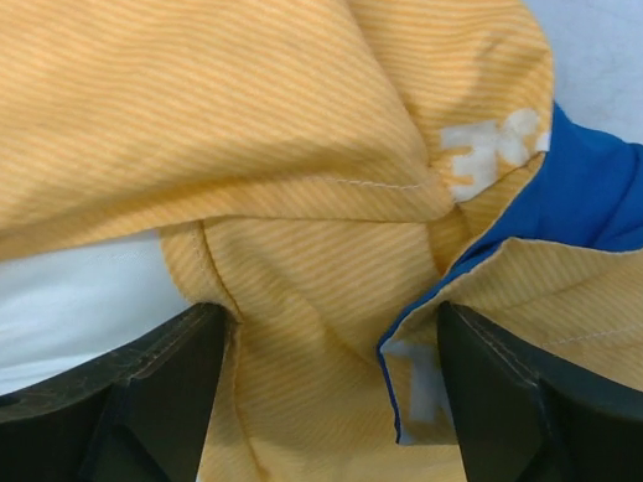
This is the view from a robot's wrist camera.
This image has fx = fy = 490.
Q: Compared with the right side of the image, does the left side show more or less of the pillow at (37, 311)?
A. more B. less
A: A
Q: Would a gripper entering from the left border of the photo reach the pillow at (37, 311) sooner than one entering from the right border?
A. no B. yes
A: B
